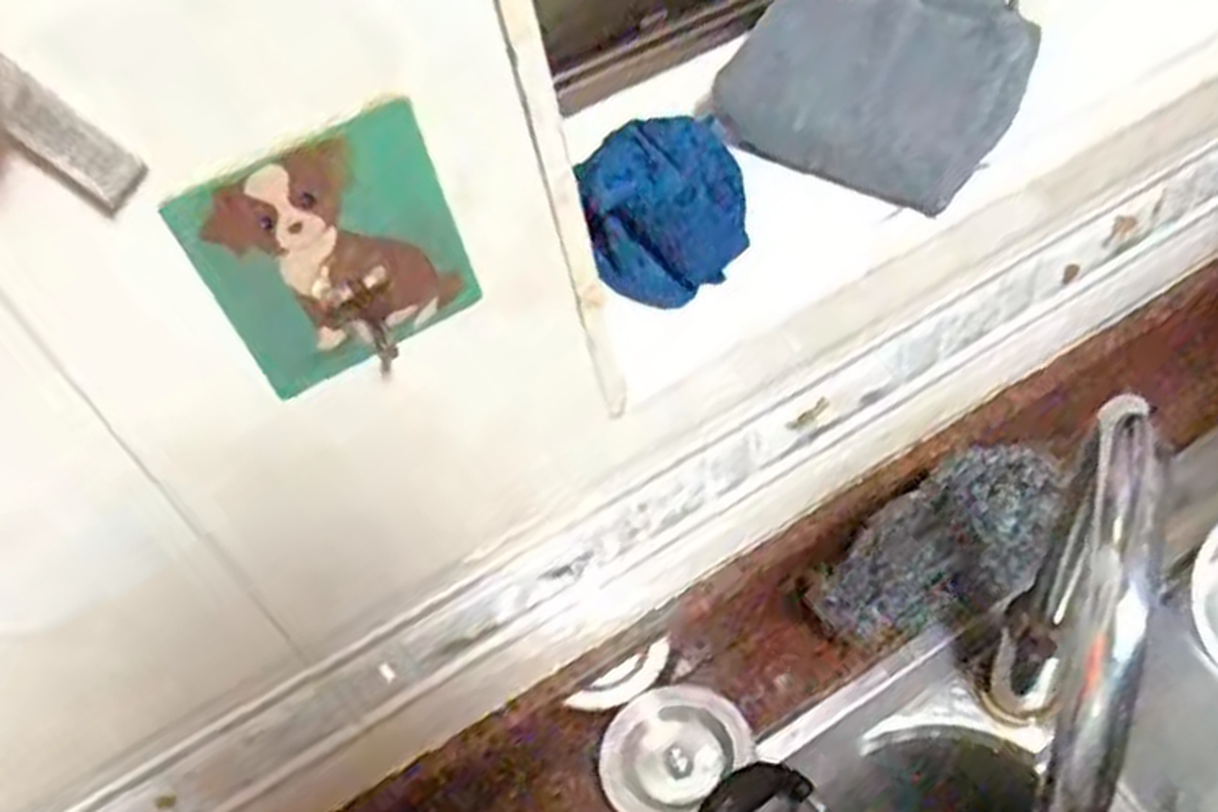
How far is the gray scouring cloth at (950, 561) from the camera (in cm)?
63.7
